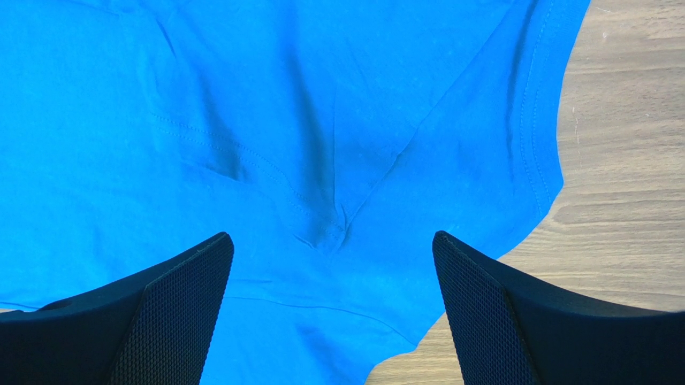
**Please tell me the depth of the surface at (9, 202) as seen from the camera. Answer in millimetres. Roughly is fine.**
Around 243 mm.

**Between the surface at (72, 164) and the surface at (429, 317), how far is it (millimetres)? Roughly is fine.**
Around 272 mm.

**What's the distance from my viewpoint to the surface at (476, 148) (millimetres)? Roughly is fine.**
Around 215 mm.

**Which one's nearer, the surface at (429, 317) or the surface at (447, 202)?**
The surface at (447, 202).

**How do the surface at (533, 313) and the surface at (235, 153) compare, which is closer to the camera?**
The surface at (533, 313).

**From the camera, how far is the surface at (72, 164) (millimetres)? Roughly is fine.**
Around 231 mm.

